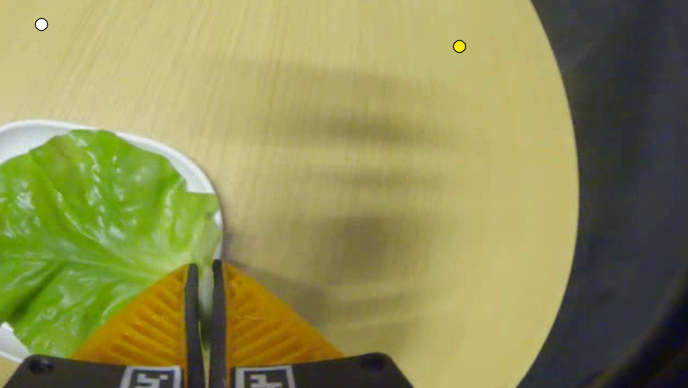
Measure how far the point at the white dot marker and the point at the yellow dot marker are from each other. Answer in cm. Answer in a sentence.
The actual distance between the point at the white dot marker and the point at the yellow dot marker is close to 32.1 centimetres.

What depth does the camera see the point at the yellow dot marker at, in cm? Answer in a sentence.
Measured from the camera, the point at the yellow dot marker is 27.6 centimetres away.

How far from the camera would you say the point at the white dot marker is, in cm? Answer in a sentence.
From the lens, the point at the white dot marker is about 13.5 centimetres away.

